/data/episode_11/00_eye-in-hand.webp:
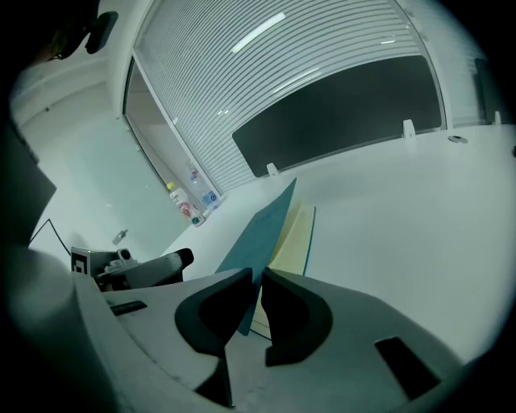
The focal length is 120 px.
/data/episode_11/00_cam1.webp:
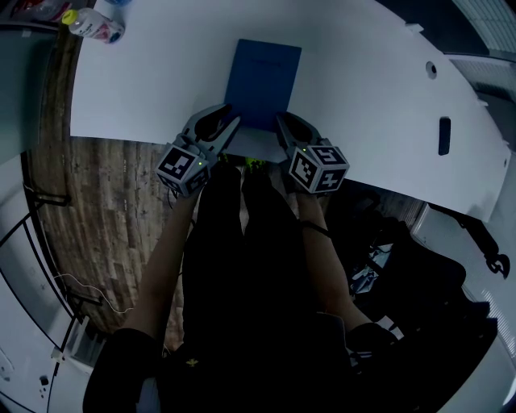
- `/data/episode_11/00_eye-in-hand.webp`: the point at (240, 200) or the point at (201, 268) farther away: the point at (240, 200)
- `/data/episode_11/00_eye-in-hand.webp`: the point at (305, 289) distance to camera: 6 centimeters
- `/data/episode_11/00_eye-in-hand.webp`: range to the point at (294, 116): 35 centimeters
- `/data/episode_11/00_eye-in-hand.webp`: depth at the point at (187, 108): 53 centimeters
